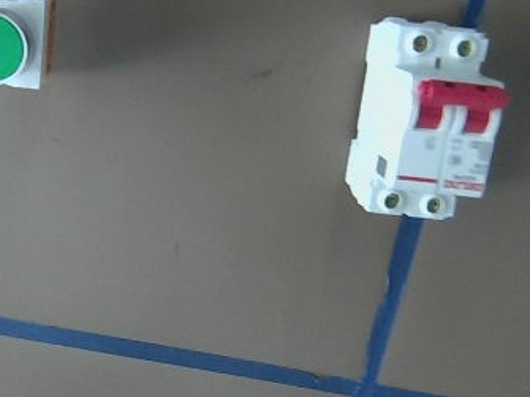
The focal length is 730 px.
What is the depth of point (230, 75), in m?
0.334
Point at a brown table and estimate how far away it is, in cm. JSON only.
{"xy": [171, 252], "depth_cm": 35.7}
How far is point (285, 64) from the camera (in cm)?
33.2
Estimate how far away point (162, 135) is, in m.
0.342
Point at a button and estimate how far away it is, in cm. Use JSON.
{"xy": [7, 46], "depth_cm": 27.1}
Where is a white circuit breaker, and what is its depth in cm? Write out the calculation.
Position in the image: (431, 141)
Edge pixels: (413, 217), (445, 24)
Size in the image = sqrt((445 - 413)^2 + (217 - 24)^2) = 196 px
True size: about 7.8 cm
Distance from the camera = focal length * true size / size in the image = 730 * 7.8 / 196 = 29.1 cm
